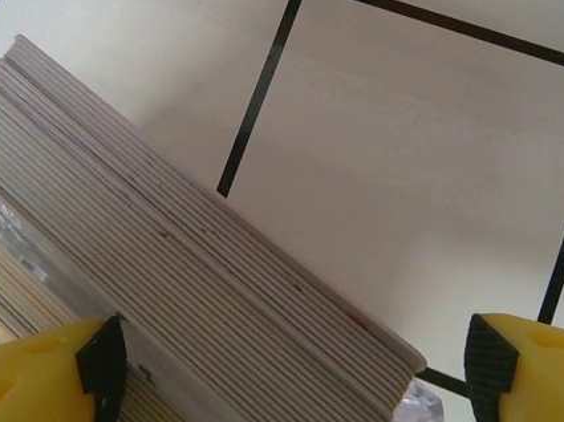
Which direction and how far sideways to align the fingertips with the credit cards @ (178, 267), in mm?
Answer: 18 mm to the left
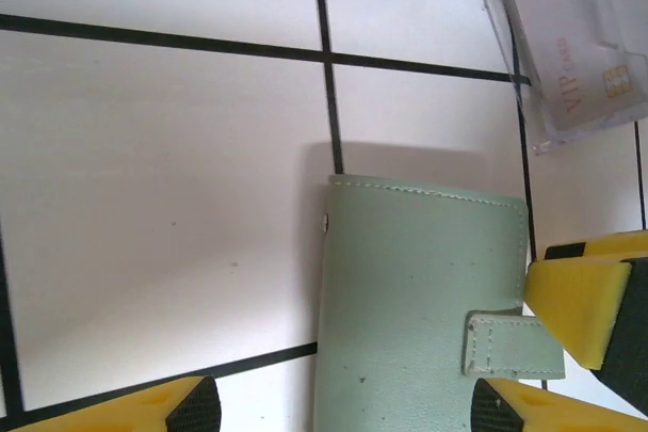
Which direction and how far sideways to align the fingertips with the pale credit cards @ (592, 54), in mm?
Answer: 106 mm to the right
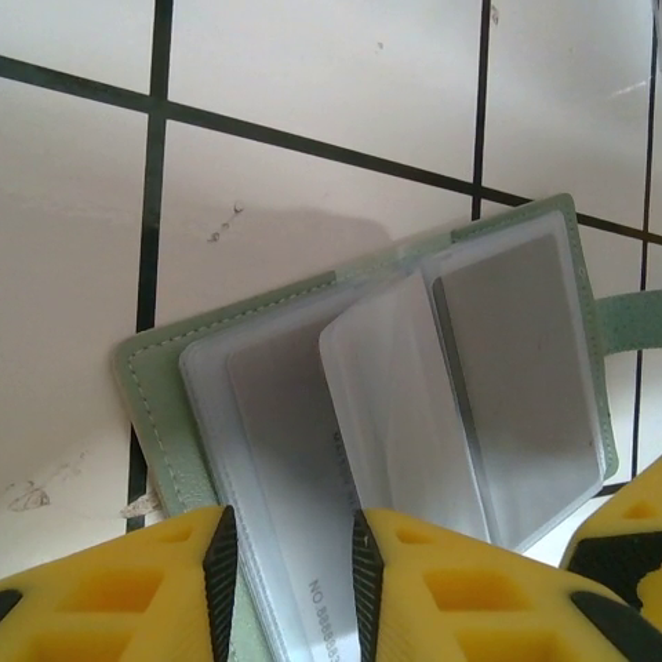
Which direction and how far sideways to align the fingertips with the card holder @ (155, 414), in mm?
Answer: 30 mm to the left
